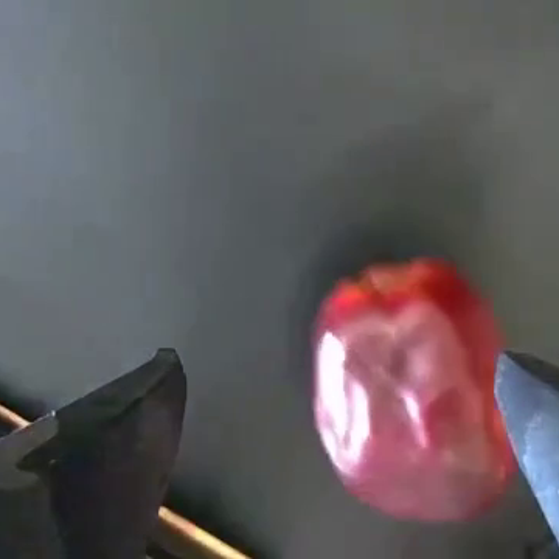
### how much do we translate the arm in the plane normal to the approach direction to target the apple at (410, 412)
Reply in plain English.
Slide 2.3 cm right and 3.2 cm down.

### How far is the apple at (410, 412) in front of your fingers, counting only the direction they point? Reply in plain English.
It's 3.2 cm.

